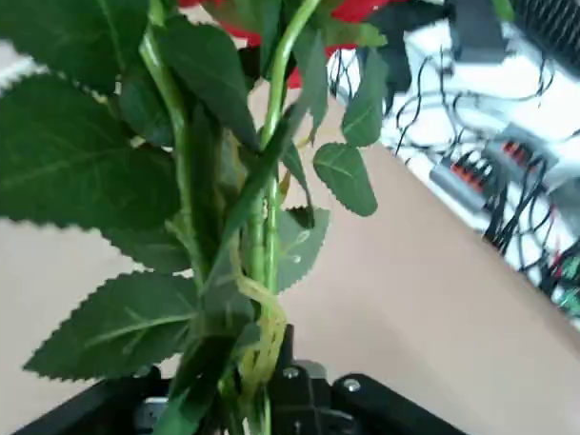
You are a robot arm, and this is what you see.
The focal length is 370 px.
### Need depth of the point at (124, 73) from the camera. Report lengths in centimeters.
8.2cm

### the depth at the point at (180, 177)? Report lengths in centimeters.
8.9cm

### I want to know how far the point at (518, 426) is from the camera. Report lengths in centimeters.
45.5cm

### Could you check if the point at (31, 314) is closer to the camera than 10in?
no

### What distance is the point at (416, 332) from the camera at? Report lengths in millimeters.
501mm

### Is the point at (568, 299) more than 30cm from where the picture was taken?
yes

